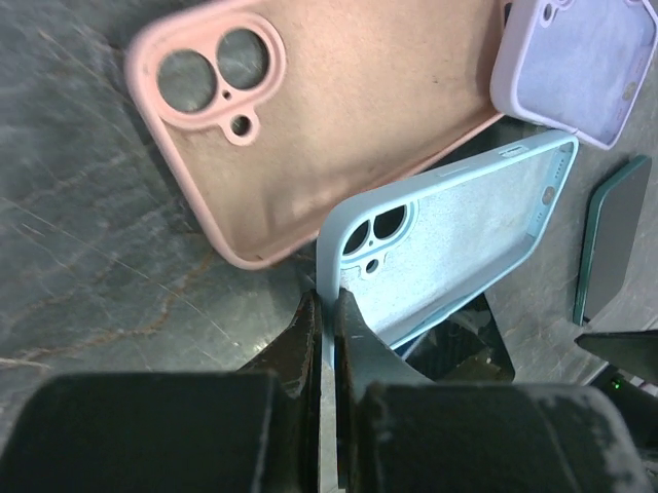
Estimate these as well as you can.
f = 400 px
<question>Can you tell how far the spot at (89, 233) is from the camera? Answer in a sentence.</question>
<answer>I'd say 11.2 cm.</answer>
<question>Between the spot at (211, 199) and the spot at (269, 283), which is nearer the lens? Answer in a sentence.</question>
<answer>The spot at (211, 199) is nearer the lens.</answer>
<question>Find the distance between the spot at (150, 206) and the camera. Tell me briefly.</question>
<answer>11.9 cm or so.</answer>
